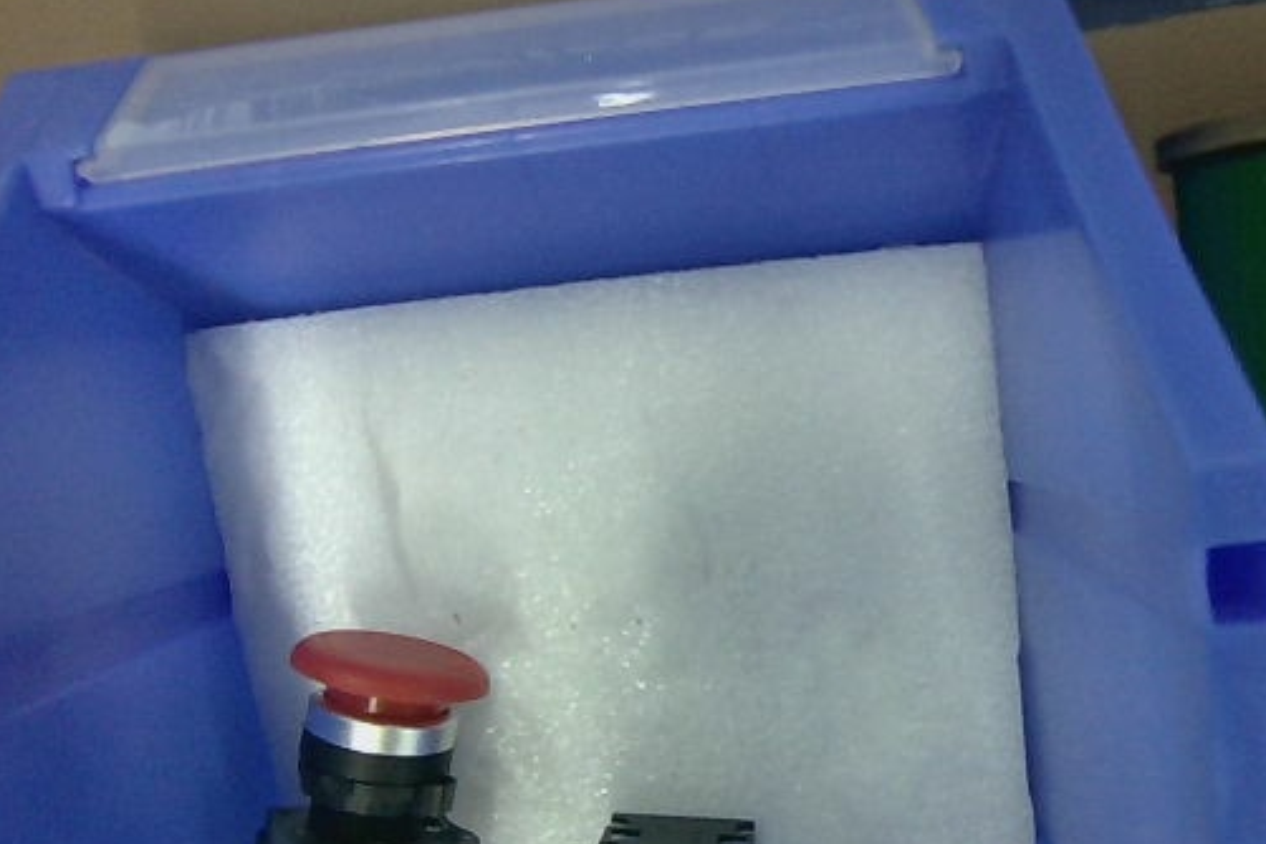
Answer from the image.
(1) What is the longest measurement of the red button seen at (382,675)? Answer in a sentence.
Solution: It's 1.4 inches long.
